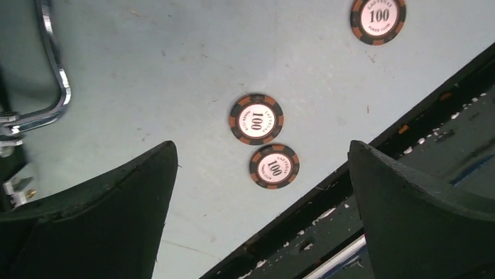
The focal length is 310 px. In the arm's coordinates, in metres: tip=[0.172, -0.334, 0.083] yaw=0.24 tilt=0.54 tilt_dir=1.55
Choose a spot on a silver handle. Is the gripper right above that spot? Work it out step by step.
Silver handle: at (5, 125)
Spot straight below the gripper: (247, 101)
Offset right in the image ~ -0.141 m
Offset up in the image ~ 0.003 m
Image right, in the arm's axes = (cos(yaw), sin(yaw)) = (cos(0.24), sin(0.24)) = (0.971, 0.238)
Image up, in the arm's axes = (-sin(yaw), cos(yaw)) = (-0.238, 0.971)
Move = offset right * image right + offset up * image up = -0.141 * (0.971, 0.238) + 0.003 * (-0.238, 0.971) = (-0.138, -0.031) m
Target = tip + move = (0.172, -0.334) + (-0.138, -0.031) = (0.034, -0.365) m
Distance to move = sqrt((-0.138)**2 + (-0.031)**2) = 0.141 m
Lined up (within 0.02 m)? 0.141 >= 0.02, so no
